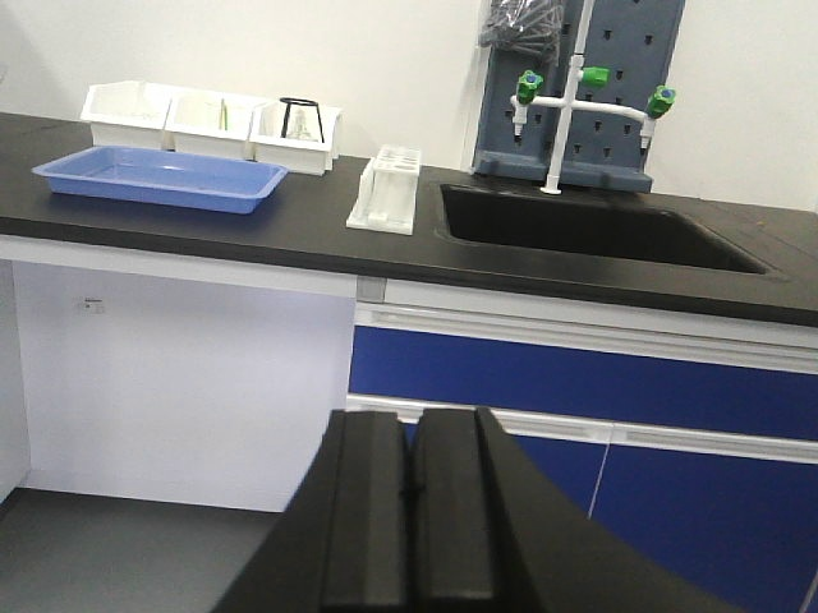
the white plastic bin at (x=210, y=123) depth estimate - 130 cm
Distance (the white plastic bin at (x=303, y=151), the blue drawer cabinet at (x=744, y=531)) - 99 cm
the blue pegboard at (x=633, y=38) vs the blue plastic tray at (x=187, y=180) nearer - The blue plastic tray
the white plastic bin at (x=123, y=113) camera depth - 131 cm
